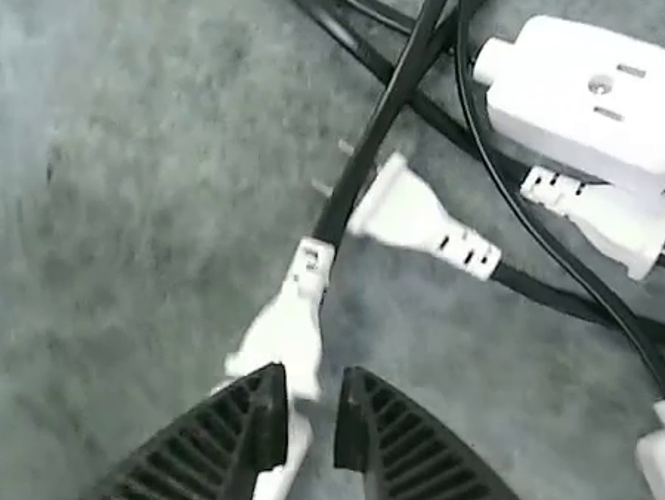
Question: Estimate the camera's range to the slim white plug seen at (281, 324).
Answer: Approximately 0.168 m.

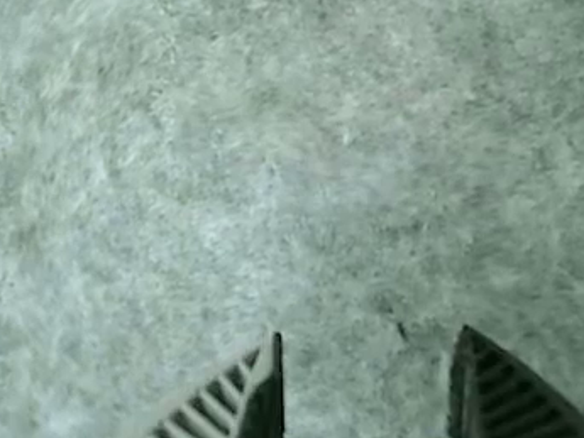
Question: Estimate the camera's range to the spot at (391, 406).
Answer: Approximately 0.150 m.

